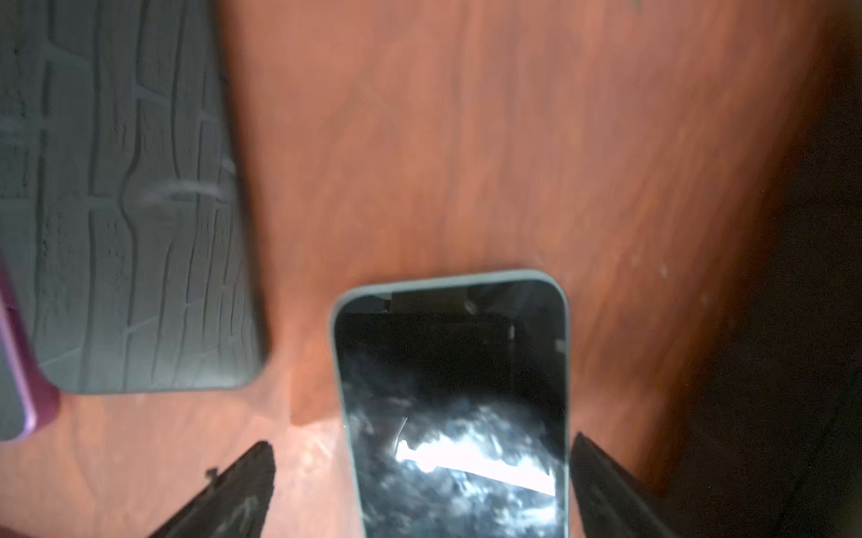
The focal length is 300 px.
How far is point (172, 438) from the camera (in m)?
0.114
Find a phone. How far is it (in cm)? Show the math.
Pixel: (450, 353)
Endpoints: (341, 403), (567, 403)
Size in the image = 567 − 341 = 226 px
True size ≈ 7.6 cm
Depth = focal length × true size / size in the image = 300 × 7.6 / 226 = 10.1 cm
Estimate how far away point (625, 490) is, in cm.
7.0
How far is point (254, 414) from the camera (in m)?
0.112
